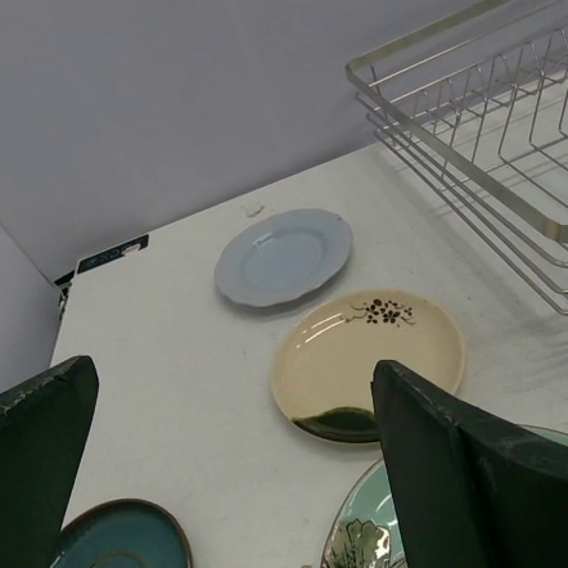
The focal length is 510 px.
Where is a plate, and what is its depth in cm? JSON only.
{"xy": [327, 359], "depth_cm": 42.2}
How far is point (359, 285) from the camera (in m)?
0.477
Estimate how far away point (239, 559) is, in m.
0.333
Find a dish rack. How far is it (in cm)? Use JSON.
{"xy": [540, 135], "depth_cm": 53.7}
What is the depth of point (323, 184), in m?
0.625
